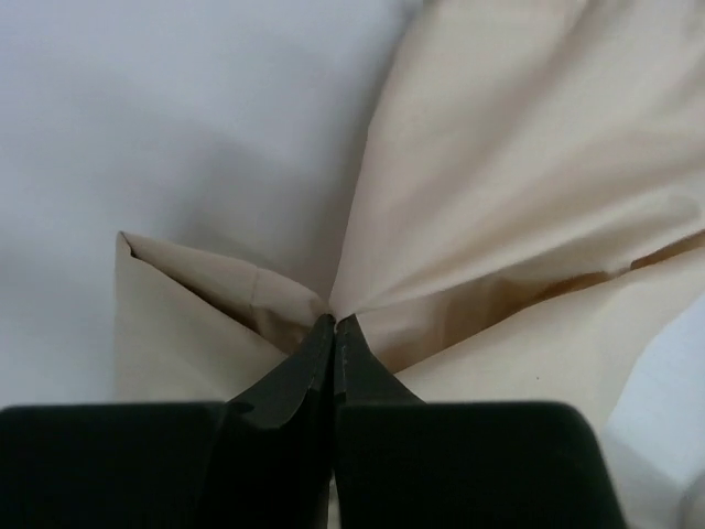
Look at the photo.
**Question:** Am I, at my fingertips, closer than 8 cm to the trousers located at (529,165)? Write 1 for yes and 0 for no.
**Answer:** 0

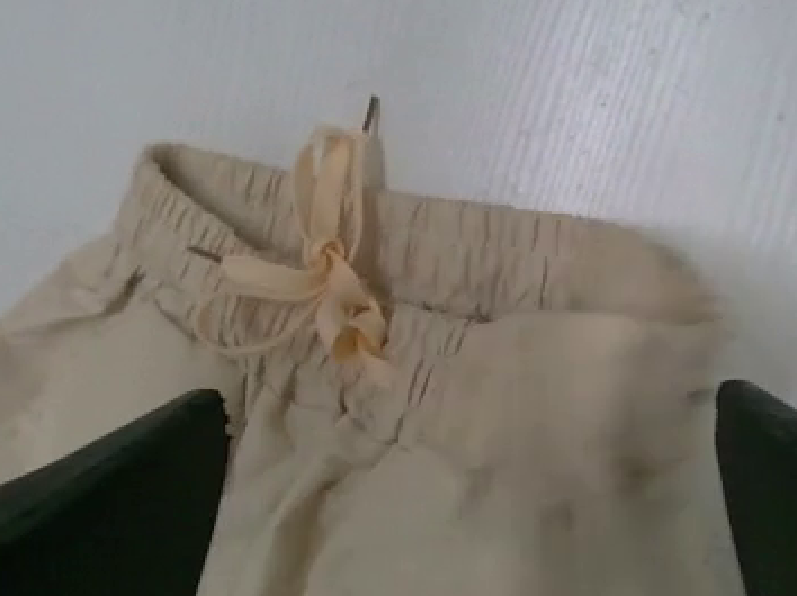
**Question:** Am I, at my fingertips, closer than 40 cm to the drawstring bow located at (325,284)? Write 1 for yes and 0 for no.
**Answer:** 1

